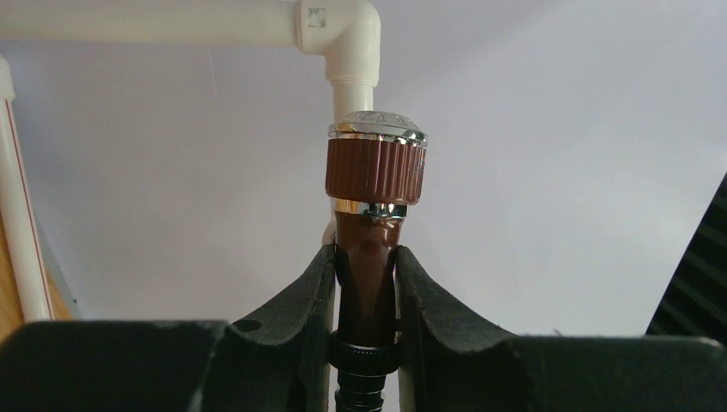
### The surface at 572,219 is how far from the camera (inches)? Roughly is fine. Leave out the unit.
23

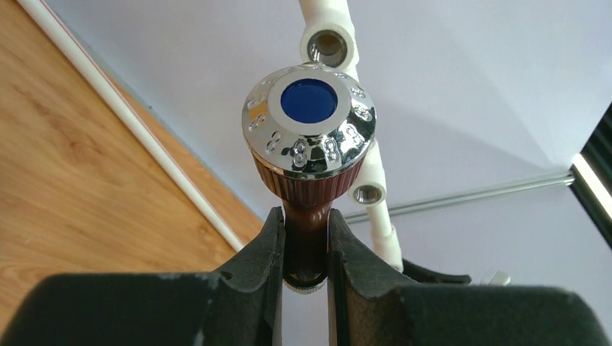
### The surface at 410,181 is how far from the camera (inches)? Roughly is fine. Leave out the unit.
36

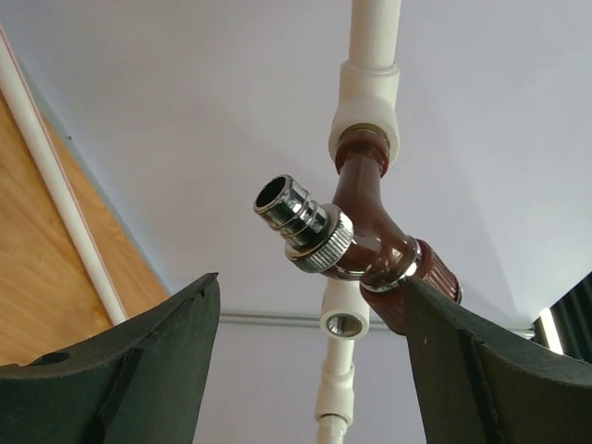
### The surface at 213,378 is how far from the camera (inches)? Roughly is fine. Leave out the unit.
40

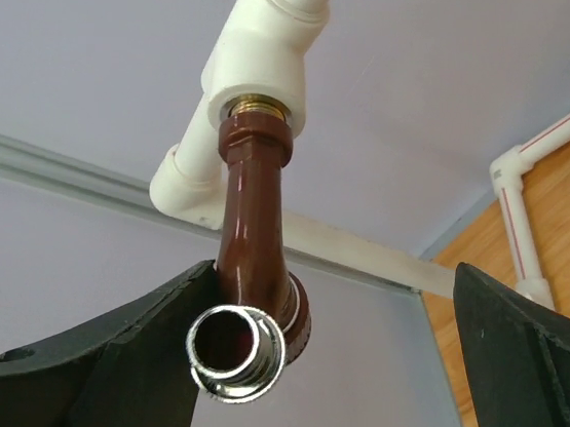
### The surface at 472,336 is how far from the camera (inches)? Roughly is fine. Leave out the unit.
5

